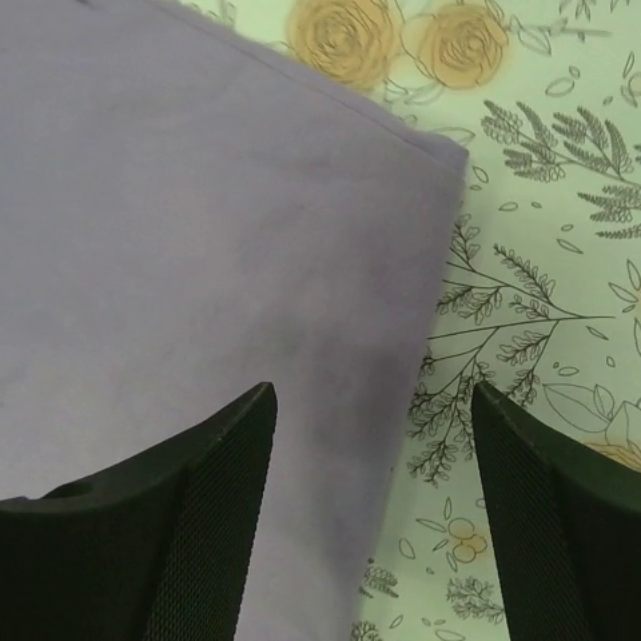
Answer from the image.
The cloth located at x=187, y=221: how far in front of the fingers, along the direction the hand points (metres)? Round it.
Projected onto the approach axis, the distance from the fingertips to the cloth located at x=187, y=221 comes to 0.07 m.
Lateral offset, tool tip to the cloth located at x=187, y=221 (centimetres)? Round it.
The sideways correction needed to align the end effector with the cloth located at x=187, y=221 is 7 cm to the left.
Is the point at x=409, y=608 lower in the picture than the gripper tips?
Yes.
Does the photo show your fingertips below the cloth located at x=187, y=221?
Yes.
